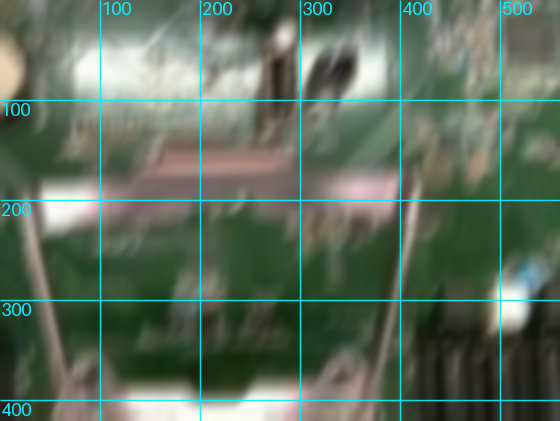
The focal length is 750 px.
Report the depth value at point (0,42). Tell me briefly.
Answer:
Somewhere near 16.0 centimetres.
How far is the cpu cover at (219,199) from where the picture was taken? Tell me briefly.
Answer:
Approximately 16.4 centimetres.
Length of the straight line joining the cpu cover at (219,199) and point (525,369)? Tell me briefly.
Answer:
Best guess: 7.4 centimetres.
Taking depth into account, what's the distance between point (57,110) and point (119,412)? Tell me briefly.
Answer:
6.8 centimetres
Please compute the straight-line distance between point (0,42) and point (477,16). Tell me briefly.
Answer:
The distance is about 10.7 centimetres.
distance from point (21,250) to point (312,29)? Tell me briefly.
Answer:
The distance is about 8.2 centimetres.
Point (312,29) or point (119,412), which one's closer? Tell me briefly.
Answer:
Point (119,412) is in front.
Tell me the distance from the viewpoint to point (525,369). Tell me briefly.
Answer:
Roughly 16.4 centimetres from the viewpoint.
